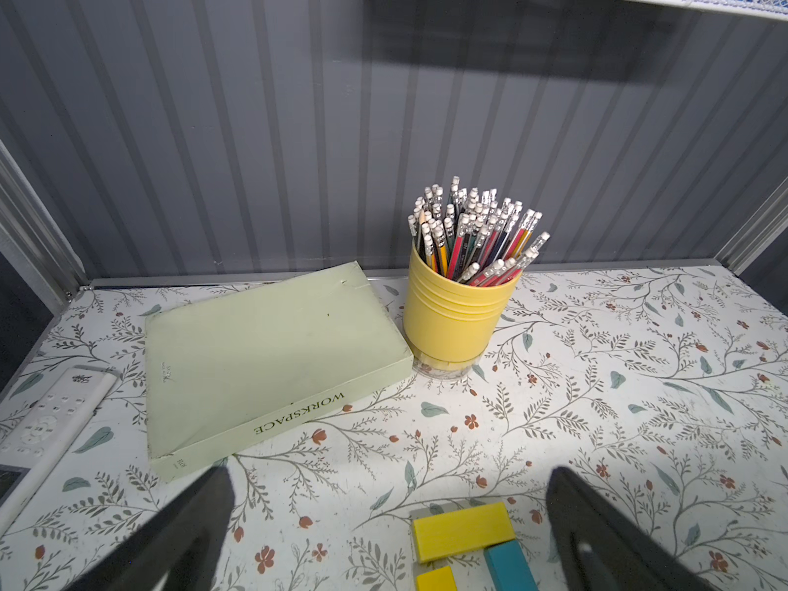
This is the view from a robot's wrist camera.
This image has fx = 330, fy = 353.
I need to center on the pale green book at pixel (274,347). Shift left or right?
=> left
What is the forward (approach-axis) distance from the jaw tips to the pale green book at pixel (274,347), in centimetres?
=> approx. 25.0 centimetres
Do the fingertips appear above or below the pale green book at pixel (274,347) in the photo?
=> below
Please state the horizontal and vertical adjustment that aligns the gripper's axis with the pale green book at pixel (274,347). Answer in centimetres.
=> left: 13.0 centimetres / down: 13.5 centimetres
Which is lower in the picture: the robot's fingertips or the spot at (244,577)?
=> the spot at (244,577)
